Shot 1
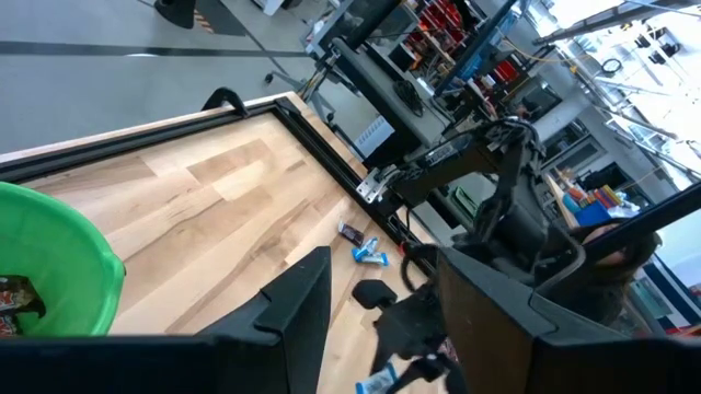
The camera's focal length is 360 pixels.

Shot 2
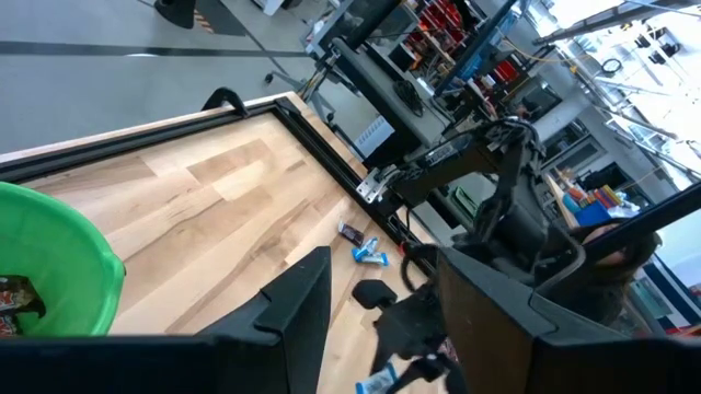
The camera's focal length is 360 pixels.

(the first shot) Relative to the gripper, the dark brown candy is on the left.
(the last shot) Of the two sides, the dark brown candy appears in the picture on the left.
